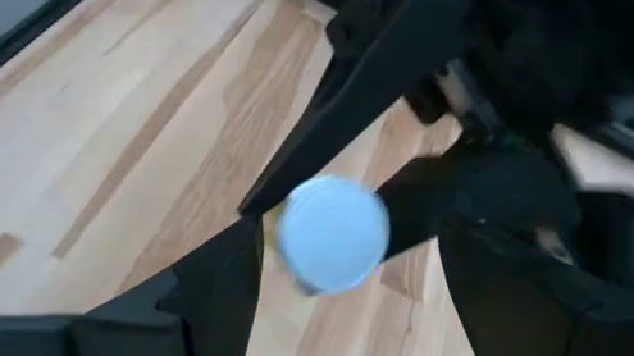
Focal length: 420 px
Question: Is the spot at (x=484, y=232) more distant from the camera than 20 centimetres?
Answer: no

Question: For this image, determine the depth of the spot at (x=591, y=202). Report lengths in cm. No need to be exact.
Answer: About 14 centimetres.

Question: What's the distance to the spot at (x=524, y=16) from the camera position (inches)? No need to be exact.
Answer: Its depth is about 5 inches.

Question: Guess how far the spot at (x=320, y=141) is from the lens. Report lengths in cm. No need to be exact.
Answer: It's about 11 centimetres away.

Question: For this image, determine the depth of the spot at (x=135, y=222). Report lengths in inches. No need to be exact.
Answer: Close to 12 inches.

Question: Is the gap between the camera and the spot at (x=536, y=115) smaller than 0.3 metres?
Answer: yes

